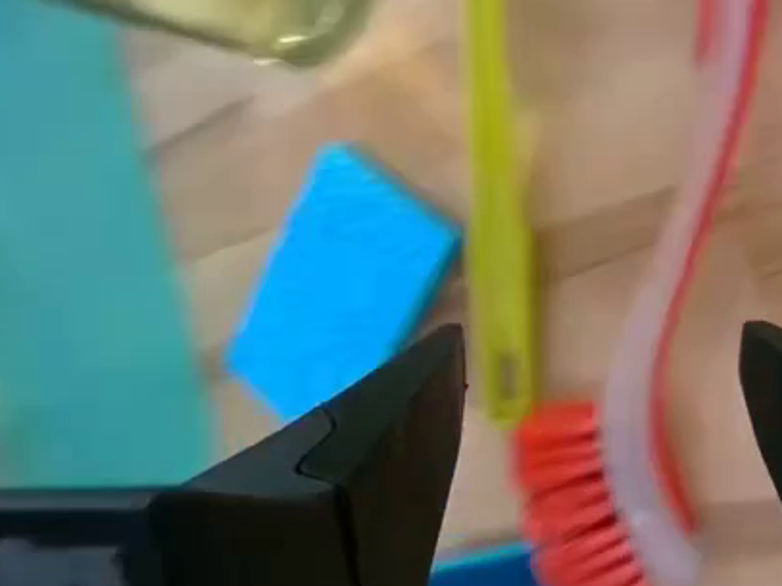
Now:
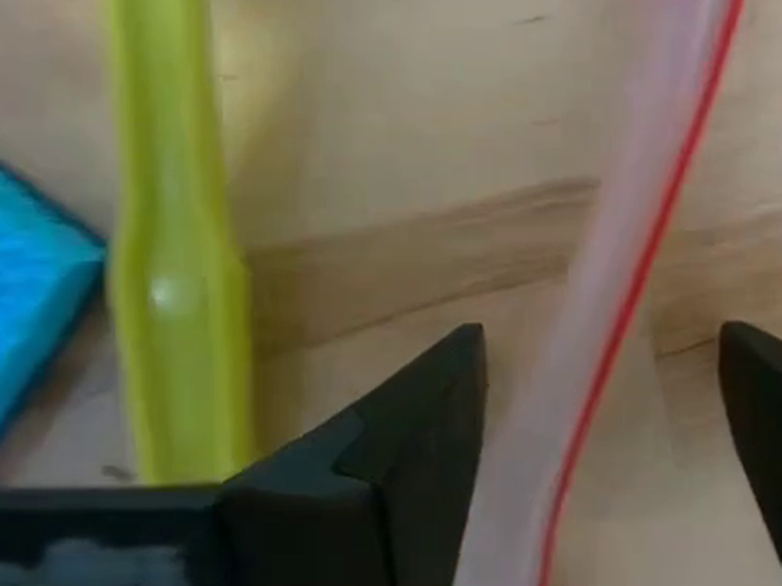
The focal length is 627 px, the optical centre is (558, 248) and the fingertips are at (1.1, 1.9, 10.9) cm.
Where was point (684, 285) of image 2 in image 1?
[769, 233]
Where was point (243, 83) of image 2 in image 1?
[526, 142]
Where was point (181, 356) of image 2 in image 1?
[499, 290]
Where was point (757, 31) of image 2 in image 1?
out of view
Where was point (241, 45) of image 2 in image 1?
[524, 123]
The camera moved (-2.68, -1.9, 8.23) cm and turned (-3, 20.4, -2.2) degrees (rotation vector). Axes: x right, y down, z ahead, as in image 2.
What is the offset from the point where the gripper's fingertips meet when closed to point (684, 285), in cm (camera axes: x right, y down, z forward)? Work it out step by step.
Match in image 1: (769, 233)
Lens distortion: small
Without the rotation = (769, 233) rotated by (3, -20.4, 2.2) degrees = (540, 205)
Disparity in x = 540 − 684 = -144 px
Pixels from centre = 540 − 558 = -18 px
Depth = (focal length × move right − pixels from centre × move ahead) ÷ disparity = (627 × (-2.68) − (-18) × 8.23) ÷ (-144) = (-1680.36 − (-148.14)) ÷ (-144) = -1532.22 ÷ (-144) = 10.6 cm
Right of the camera = (x − centre x) × depth ÷ focal length = (684 − 558) × 10.6 ÷ 627 = 2.1 cm
Down from the camera = (y − centre y) × depth ÷ focal length = (285 − 248) × 10.6 ÷ 627 = 0.6 cm
Offset = (right, down, depth) − fingertips = (2.1, 0.6, 10.6) − (1.1, 1.9, 10.9) = (1.0, -1.3, -0.3) cm
Between the fingers? maybe
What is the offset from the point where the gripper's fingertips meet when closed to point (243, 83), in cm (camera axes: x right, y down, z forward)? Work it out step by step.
Match in image 1: (526, 142)
Lens distortion: small
Without the rotation = (526, 142) rotated by (3, -20.4, 2.2) degrees = (291, 91)
Disparity in x = 291 − 243 = 48 px
Pixels from centre = 291 − 558 = -267 px
Depth = (focal length × move right − pixels from centre × move ahead) ÷ disparity = (627 × (-2.68) − (-267) × 8.23) ÷ 48 = (-1680.36 − (-2197.41)) ÷ 48 = 517.05 ÷ 48 = 10.8 cm
Right of the camera = (x − centre x) × depth ÷ focal length = (243 − 558) × 10.8 ÷ 627 = -5.4 cm
Down from the camera = (y − centre y) × depth ÷ focal length = (83 − 248) × 10.8 ÷ 627 = -2.8 cm
Offset = (right, down, depth) − fingertips = (-5.4, -2.8, 10.8) − (1.1, 1.9, 10.9) = (-6.5, -4.7, -0.1) cm
Between the fingers? no
